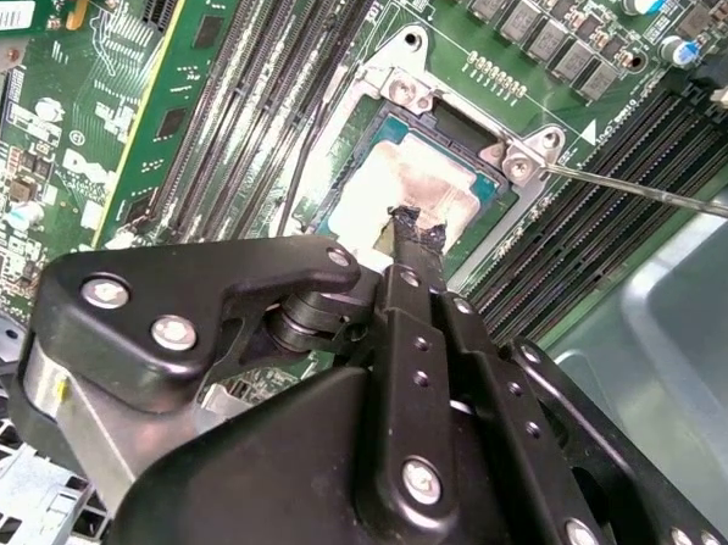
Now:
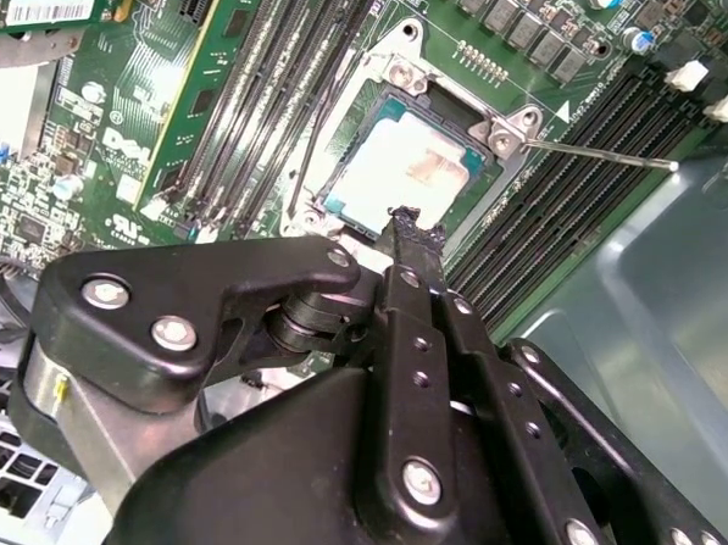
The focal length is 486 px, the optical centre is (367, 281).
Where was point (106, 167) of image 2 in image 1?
[68, 193]
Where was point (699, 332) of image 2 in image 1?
out of view
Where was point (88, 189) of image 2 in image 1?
[49, 217]
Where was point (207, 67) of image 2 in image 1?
[175, 84]
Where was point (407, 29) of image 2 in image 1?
[410, 38]
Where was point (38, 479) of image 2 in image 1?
out of view
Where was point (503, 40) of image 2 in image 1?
[521, 51]
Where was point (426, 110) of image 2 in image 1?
[431, 131]
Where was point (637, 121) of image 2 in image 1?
[674, 143]
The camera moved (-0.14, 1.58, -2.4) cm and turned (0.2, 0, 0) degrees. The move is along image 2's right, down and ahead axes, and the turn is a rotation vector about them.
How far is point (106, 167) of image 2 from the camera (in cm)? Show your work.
Match in image 1: (68, 193)
Lens distortion: small
Without the rotation = (68, 193) rotated by (-0.2, 0, 0) degrees = (68, 195)
Shift in x = 68 - 106 = -38 px
Pixels from centre = 68 - 367 = -299 px
Depth = (focal length · move right - pixels from centre · move ahead) / shift = (486 · (-0.14) - (-299) · (-2.4)) / (-38) = (-68.04 - 717.6) / (-38) = -785.64 / (-38) = 20.7 cm
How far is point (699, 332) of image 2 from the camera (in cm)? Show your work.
Match in image 1: out of view, so can't triangulate
Depth by eye ≈ 15.4 cm
